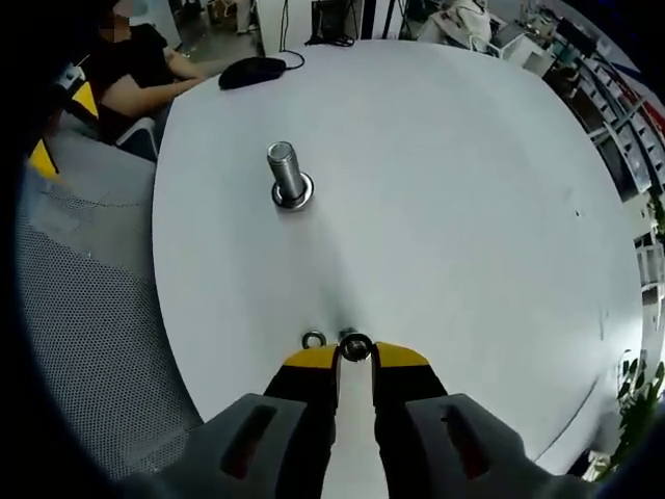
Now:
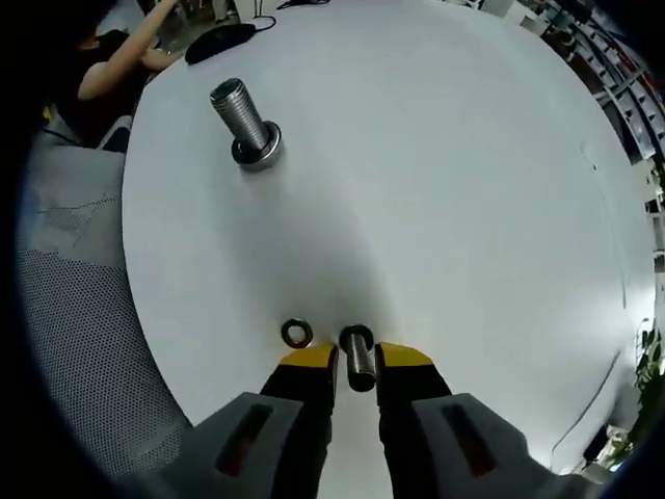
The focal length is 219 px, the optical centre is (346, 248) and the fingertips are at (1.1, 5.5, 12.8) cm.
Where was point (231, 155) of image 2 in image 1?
[270, 196]
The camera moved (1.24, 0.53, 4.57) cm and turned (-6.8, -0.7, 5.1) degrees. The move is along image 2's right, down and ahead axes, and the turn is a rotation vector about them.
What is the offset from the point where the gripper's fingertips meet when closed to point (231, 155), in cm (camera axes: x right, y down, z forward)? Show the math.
Match in image 1: (270, 196)
Lens distortion: too large to triangulate
Depth by eye ≈ 14.6 cm
Right of the camera ≈ -9.2 cm
Down from the camera ≈ -7.4 cm
Offset = (right, down, depth) − fingertips = (-9.2, -7.4, 14.6) − (1.1, 5.5, 12.8) = (-10.3, -12.9, 1.8) cm
Between the fingers? no
